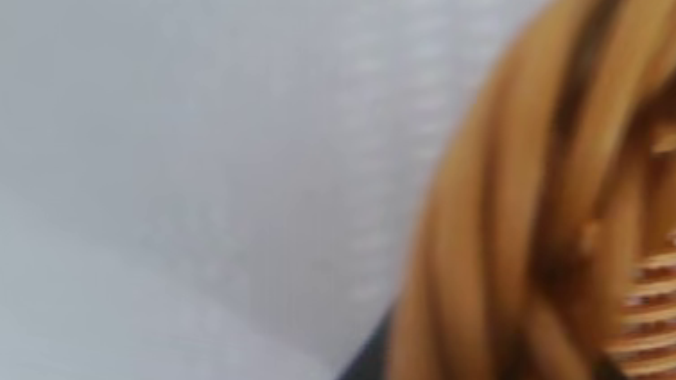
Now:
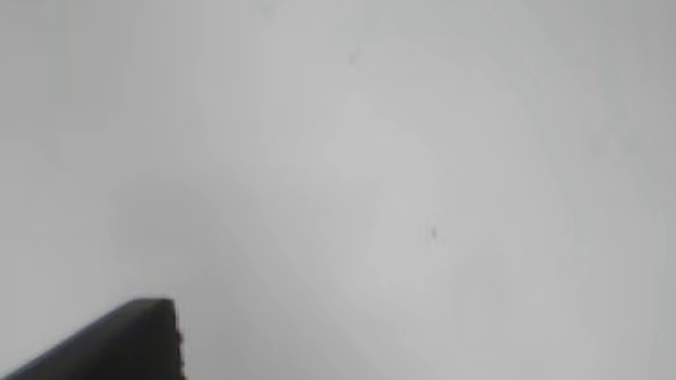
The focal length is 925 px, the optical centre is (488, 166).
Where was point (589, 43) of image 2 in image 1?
out of view
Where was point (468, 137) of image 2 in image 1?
out of view
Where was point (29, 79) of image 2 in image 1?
out of view
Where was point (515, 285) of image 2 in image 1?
out of view
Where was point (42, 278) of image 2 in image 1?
out of view
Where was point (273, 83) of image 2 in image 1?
out of view
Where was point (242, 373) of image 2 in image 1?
out of view
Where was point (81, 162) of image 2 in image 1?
out of view
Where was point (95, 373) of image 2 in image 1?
on the gripper
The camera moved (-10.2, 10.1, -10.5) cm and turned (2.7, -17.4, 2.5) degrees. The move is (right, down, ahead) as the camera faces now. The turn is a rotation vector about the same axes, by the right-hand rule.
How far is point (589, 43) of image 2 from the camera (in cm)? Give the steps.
Match in image 1: out of view, so can't triangulate
Depth ≈ 29.6 cm
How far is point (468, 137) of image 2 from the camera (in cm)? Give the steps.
Match in image 1: out of view, so can't triangulate
Depth ≈ 30.4 cm
